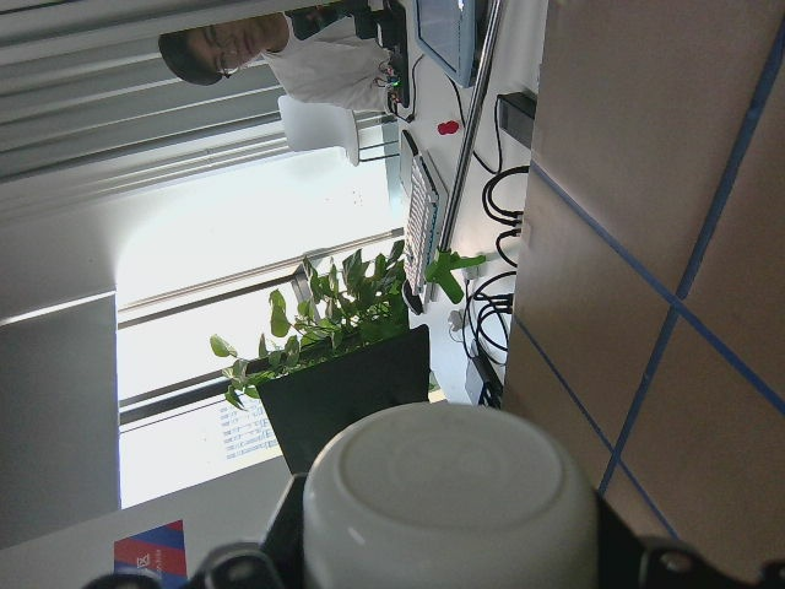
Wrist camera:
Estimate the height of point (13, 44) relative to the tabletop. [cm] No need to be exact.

42 centimeters

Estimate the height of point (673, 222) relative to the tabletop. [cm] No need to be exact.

0 centimeters

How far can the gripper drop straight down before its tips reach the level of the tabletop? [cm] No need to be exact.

28 centimeters

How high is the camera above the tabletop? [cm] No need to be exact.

31 centimeters

